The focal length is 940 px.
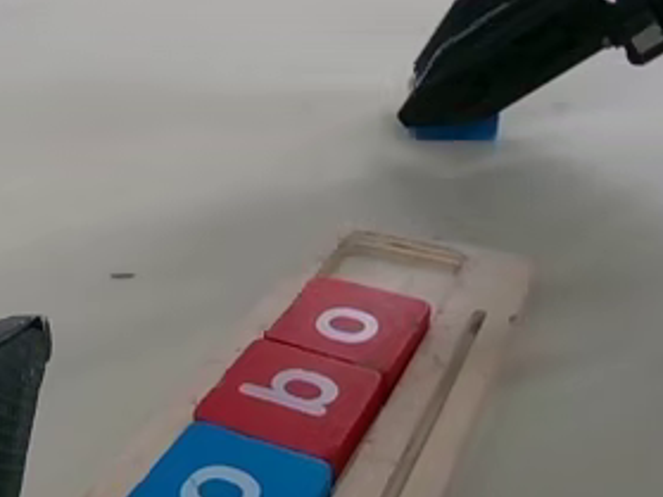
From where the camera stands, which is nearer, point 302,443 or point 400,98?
point 302,443

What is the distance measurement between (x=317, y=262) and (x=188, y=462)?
0.094 m

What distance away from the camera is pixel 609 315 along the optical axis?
264 mm

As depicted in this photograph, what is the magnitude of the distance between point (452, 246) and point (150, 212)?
0.100 m

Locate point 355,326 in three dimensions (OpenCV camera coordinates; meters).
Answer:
(0.005, 0.019, 0.221)

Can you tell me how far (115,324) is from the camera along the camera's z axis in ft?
0.823

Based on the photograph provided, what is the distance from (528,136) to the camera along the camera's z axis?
36.3 centimetres

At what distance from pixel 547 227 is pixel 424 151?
65 mm

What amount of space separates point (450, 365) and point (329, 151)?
0.144 meters

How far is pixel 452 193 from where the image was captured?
0.320 metres

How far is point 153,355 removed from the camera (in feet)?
0.795

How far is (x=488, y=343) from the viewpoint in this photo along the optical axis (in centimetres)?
23.2

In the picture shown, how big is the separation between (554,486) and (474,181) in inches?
5.64

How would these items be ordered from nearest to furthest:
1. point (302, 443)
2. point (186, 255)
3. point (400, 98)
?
point (302, 443), point (186, 255), point (400, 98)

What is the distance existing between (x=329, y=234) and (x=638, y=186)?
0.113 m

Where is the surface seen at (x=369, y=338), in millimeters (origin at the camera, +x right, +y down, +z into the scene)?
(9, 21, 217)

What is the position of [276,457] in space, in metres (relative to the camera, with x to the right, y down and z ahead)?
(-0.011, 0.040, 0.178)

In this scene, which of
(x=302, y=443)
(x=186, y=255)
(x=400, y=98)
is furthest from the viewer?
(x=400, y=98)

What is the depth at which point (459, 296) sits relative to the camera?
250 millimetres

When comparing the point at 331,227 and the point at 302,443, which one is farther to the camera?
the point at 331,227

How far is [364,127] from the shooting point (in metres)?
0.369

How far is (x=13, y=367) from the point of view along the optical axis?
0.296 feet
